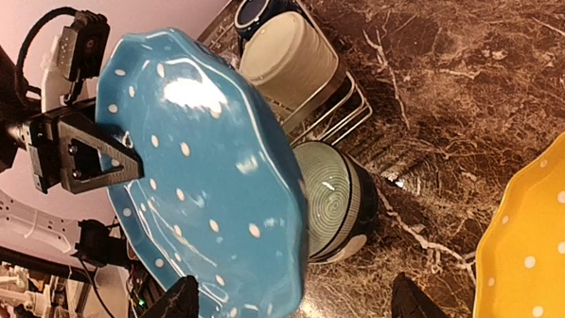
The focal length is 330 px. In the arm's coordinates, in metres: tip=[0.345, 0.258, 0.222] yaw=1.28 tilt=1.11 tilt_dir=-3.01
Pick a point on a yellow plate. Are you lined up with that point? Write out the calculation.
Yellow plate: pixel (539, 306)
Where the gripper would land if it went straight down: (454, 284)
Error right in the picture ≈ 0.072 m
Error up in the picture ≈ -0.028 m
Picture right, in the arm's axes = (cos(yaw), sin(yaw)) = (cos(1.28), sin(1.28)) = (0.287, 0.958)
Picture up, in the arm's axes = (-sin(yaw), cos(yaw)) = (-0.958, 0.287)
Move = error right · picture right + error up · picture up = 0.072 · (0.287, 0.958) + (-0.028) · (-0.958, 0.287) = (0.047, 0.061) m
Goal = tip + move = (0.345, 0.258) + (0.047, 0.061) = (0.392, 0.319) m
Length of the move = √(0.047² + 0.061²) = 0.077 m
Lined up (within 0.02 m)? 0.077 ≥ 0.02, so no
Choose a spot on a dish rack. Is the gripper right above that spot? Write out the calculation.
Dish rack: pixel (318, 120)
Where the gripper would land if it went straight down: (454, 284)
Error right in the picture ≈ -0.120 m
Error up in the picture ≈ 0.199 m
Picture right, in the arm's axes = (cos(yaw), sin(yaw)) = (cos(1.28), sin(1.28)) = (0.287, 0.958)
Picture up, in the arm's axes = (-sin(yaw), cos(yaw)) = (-0.958, 0.287)
Move = error right · picture right + error up · picture up = -0.120 · (0.287, 0.958) + 0.199 · (-0.958, 0.287) = (-0.225, -0.058) m
Goal = tip + move = (0.345, 0.258) + (-0.225, -0.058) = (0.120, 0.200) m
Length of the move = √((-0.225)² + (-0.058)²) = 0.232 m
Lined up (within 0.02 m)? 0.232 ≥ 0.02, so no
